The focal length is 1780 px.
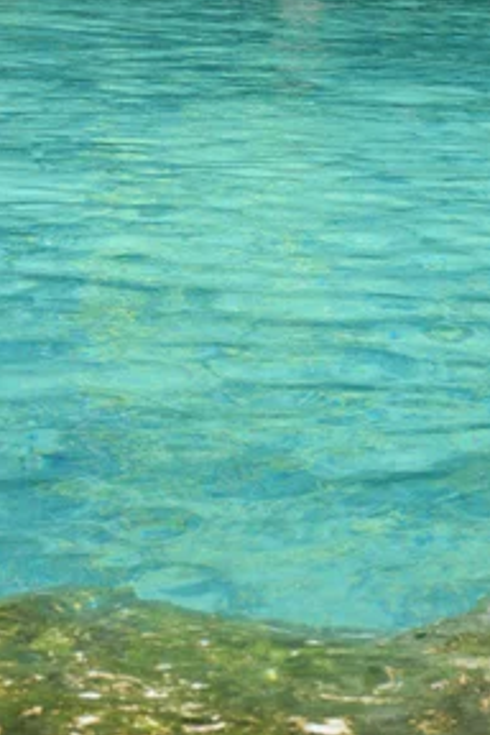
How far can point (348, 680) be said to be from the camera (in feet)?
9.05

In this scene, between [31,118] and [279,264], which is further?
[31,118]

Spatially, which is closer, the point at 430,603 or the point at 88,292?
the point at 430,603

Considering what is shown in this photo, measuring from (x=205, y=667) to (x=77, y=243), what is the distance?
3371mm

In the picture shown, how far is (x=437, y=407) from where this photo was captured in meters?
4.36

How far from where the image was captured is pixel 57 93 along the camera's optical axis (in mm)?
9414

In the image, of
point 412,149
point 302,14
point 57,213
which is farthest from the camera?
point 302,14

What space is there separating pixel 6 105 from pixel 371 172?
2400 mm

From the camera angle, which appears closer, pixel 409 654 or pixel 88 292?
pixel 409 654

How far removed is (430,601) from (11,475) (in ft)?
3.46

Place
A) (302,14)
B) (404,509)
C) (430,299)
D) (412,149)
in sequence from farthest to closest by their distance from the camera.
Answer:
(302,14) > (412,149) > (430,299) > (404,509)

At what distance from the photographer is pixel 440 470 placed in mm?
3948

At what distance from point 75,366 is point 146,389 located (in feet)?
0.91

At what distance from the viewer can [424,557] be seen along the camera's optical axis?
11.5 ft

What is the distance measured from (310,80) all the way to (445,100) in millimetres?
978

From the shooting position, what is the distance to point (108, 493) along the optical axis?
12.5ft

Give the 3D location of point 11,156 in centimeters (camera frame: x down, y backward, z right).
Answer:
(-90, -760, -99)

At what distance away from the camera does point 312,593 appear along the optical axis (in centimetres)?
334

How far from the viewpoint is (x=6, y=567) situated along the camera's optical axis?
3.43 m

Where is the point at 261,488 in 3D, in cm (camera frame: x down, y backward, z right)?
(26, -383, 4)

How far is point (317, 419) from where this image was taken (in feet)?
14.0

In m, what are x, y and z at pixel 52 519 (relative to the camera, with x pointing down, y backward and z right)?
(0.31, -3.67, -0.39)

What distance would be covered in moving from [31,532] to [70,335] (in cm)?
140
